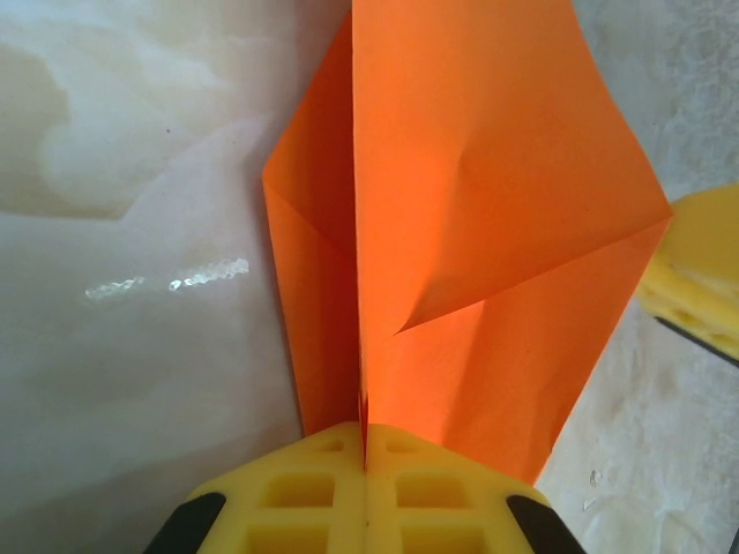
the paper at (x=485, y=231) distance to camera (centimeters)	12.0
the surface at (x=314, y=230) depth from viewpoint (centimeters)	9.1
Euclidean the surface at (x=505, y=483)–the paper at (x=485, y=231) (centimeters)	6.9
